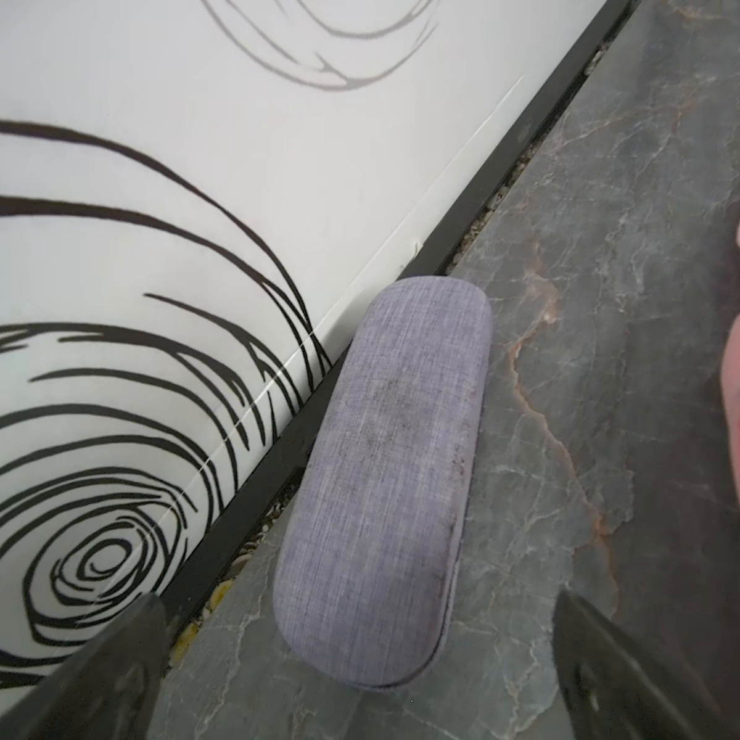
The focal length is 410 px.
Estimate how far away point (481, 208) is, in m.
0.288
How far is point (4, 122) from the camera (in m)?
0.120
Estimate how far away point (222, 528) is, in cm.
22.1
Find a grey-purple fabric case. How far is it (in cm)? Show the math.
Location: (389, 488)
Edge pixels: (306, 468), (468, 492)
Apparent span = sqrt((468 - 306)^2 + (492 - 468)^2) = 164 px
True span: about 6.2 cm
Distance = focal length * true span / apparent span = 410 * 6.2 / 164 = 15.5 cm
